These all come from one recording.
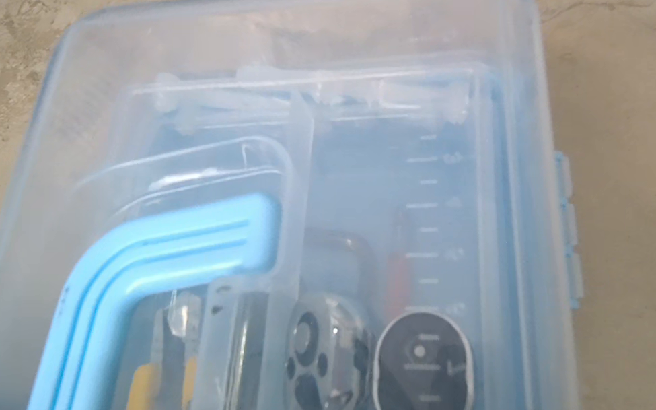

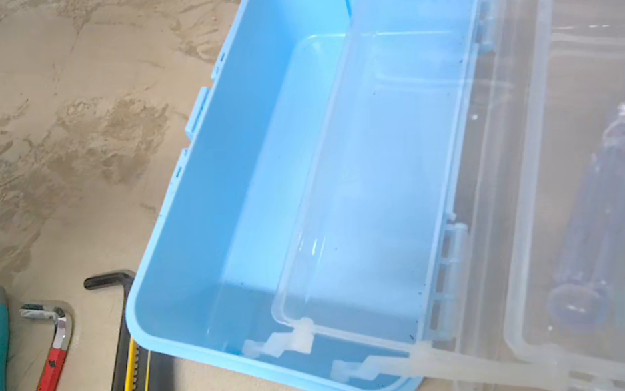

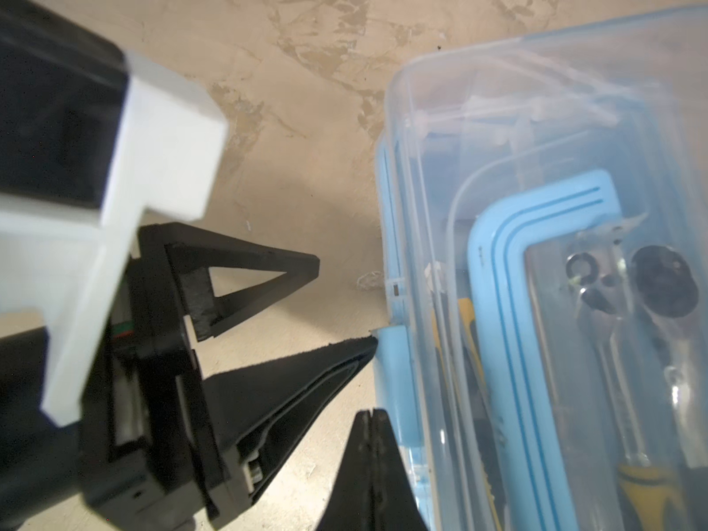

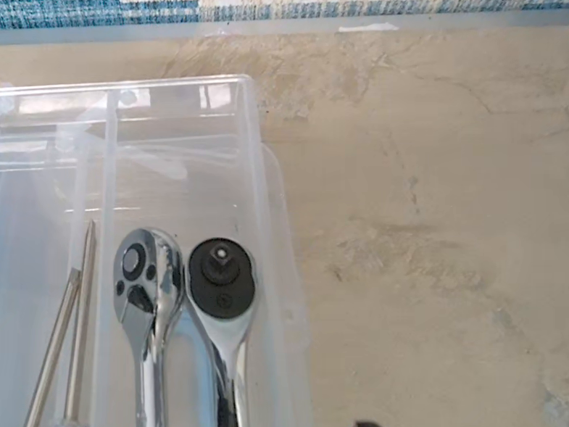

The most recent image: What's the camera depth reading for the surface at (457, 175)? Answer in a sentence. In camera coordinates, the surface at (457, 175) has a depth of 14in.
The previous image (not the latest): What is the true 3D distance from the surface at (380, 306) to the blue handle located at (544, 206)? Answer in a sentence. The segment joining the surface at (380, 306) and the blue handle located at (544, 206) has a length of 6in.
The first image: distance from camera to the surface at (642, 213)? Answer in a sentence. The distance from the camera to the surface at (642, 213) comes out to 8in.
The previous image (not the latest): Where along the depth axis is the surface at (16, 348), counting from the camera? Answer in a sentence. The depth of the surface at (16, 348) is 4in.
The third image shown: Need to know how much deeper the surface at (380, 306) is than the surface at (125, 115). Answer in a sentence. The front-to-back separation from the surface at (125, 115) back to the surface at (380, 306) is 7in.
